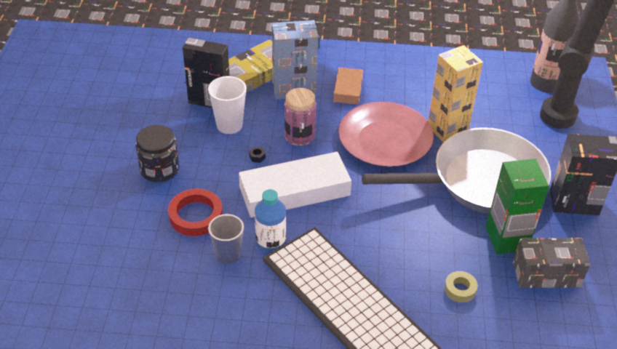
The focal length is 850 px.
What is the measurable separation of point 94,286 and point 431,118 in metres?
0.822

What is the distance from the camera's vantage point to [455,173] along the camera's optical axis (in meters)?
1.829

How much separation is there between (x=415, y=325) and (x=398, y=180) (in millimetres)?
328

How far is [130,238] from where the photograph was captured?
1.688 metres

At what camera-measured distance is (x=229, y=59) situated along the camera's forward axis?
2.036 m

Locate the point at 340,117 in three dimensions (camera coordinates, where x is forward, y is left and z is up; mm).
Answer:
(1954, -73, 132)

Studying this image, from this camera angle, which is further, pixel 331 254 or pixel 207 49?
pixel 207 49

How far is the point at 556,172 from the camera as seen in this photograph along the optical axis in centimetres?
175.9

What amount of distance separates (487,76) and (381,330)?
2.659 ft

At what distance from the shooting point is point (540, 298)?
1.605m

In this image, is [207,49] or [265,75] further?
[265,75]

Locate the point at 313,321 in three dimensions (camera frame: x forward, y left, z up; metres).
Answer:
(1.559, -0.010, -0.270)

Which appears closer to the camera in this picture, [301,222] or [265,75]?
[301,222]

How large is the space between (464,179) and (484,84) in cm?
33.9

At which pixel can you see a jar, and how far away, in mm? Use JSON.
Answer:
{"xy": [300, 116], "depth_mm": 1816}

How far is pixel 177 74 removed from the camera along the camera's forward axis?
2052 millimetres

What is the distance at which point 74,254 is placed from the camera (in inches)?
65.27

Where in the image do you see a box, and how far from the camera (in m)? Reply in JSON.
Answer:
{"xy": [297, 182], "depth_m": 1.744}

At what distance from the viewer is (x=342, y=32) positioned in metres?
3.774
